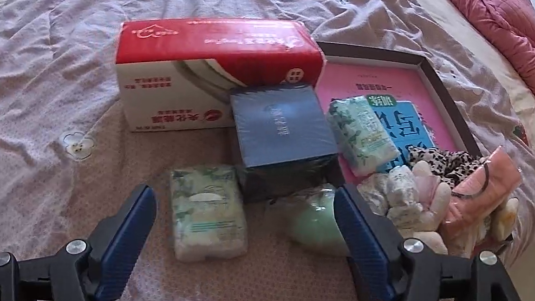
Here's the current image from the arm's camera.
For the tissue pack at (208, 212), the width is 5 cm.
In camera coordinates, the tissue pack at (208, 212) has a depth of 20 cm.
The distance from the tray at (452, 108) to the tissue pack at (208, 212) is 35 cm.
